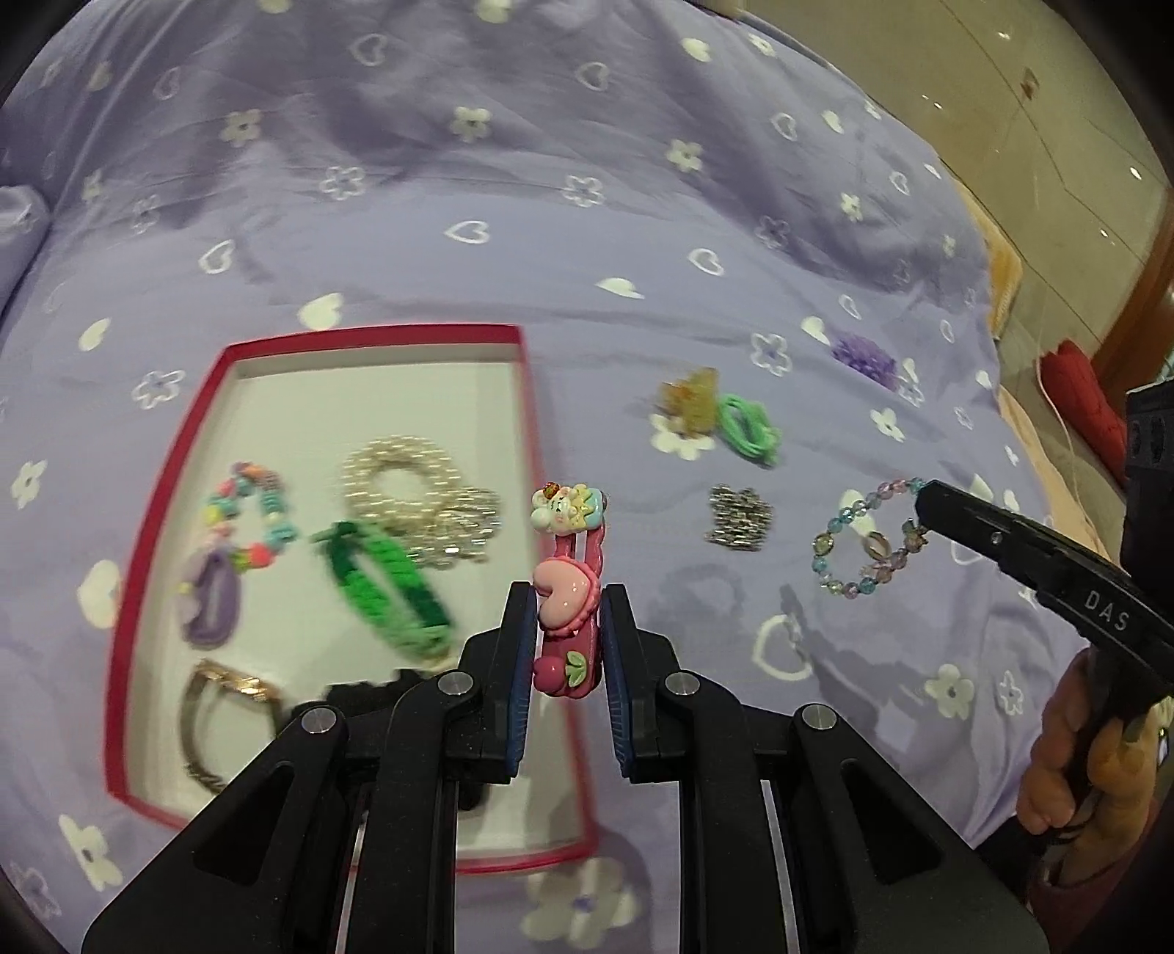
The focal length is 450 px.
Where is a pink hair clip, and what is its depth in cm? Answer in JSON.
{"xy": [569, 667], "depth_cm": 10.7}
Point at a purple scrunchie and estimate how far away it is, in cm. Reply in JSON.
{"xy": [858, 352], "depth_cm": 38.2}
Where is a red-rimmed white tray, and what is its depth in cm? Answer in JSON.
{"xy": [295, 402], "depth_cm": 25.0}
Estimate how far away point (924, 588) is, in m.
0.251
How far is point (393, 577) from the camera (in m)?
0.185
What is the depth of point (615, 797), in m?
0.150
